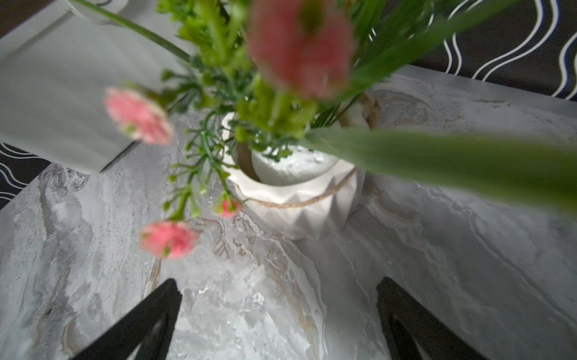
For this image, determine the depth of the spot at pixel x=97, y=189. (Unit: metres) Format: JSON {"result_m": 0.247}
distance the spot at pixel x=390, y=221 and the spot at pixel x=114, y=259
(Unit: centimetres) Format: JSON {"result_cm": 25.1}
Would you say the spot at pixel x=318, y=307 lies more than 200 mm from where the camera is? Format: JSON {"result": false}
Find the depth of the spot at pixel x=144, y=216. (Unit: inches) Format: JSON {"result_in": 8.3}
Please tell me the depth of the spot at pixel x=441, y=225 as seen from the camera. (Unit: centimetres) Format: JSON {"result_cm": 13.9}
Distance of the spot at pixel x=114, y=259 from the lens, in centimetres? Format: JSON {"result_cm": 19.6}
